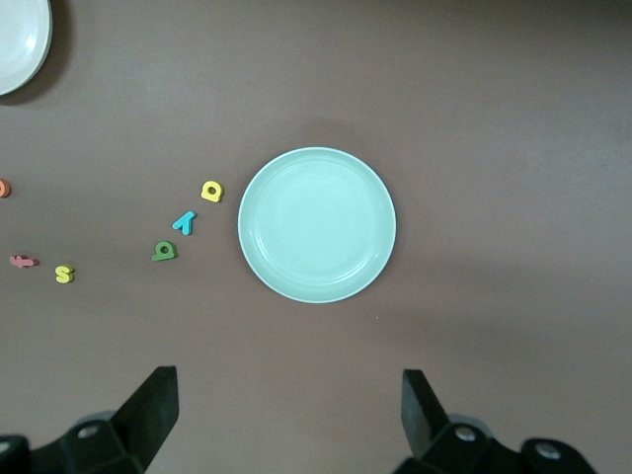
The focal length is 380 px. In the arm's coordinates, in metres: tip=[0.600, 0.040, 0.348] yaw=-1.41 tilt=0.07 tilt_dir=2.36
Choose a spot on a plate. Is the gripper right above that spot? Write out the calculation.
Plate: pixel (317, 224)
Spot straight below the gripper: (323, 242)
Error right in the picture ≈ -0.007 m
Error up in the picture ≈ 0.023 m
Picture right, in the arm's axes = (cos(yaw), sin(yaw)) = (cos(-1.41), sin(-1.41)) = (0.160, -0.987)
Picture up, in the arm's axes = (-sin(yaw), cos(yaw)) = (0.987, 0.160)
Move = error right * picture right + error up * picture up = -0.007 * (0.160, -0.987) + 0.023 * (0.987, 0.160) = (0.022, 0.011) m
Goal = tip + move = (0.600, 0.040) + (0.022, 0.011) = (0.622, 0.051) m
Length of the move = sqrt(0.022^2 + 0.011^2) = 0.025 m
Lined up (within 0.02 m)? 0.025 >= 0.02, so no
